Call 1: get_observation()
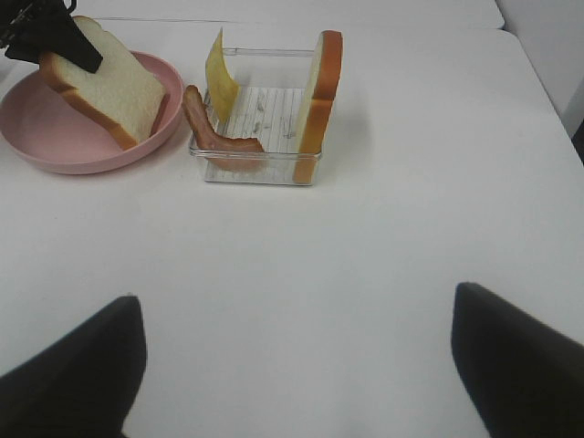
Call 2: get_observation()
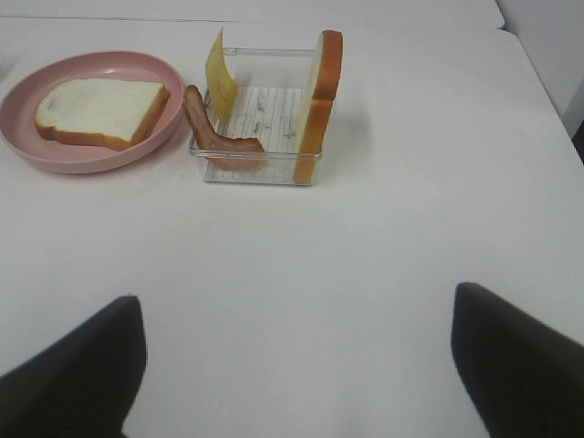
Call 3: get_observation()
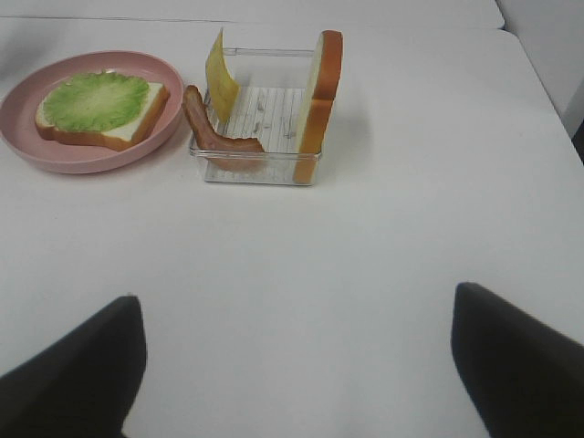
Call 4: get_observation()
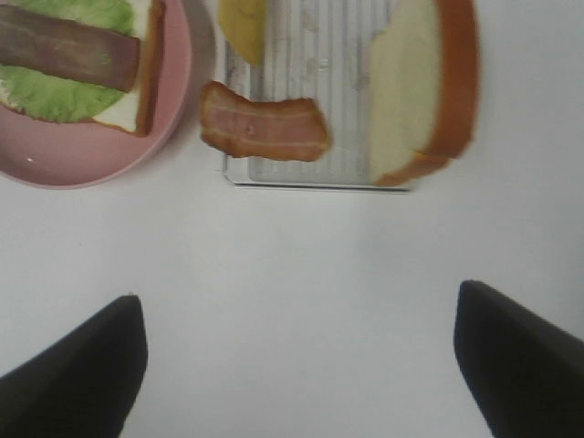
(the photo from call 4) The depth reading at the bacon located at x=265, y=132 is three hundred forty-six millimetres.
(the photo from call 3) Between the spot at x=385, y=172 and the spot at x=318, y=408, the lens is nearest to the spot at x=318, y=408.
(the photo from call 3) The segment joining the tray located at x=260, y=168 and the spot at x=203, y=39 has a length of three hundred seven millimetres.
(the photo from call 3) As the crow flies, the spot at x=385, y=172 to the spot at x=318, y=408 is two hundred fifty-four millimetres.
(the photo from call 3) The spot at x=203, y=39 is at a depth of six hundred sixty-six millimetres.
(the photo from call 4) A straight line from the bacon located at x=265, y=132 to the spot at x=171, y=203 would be ninety-six millimetres long.
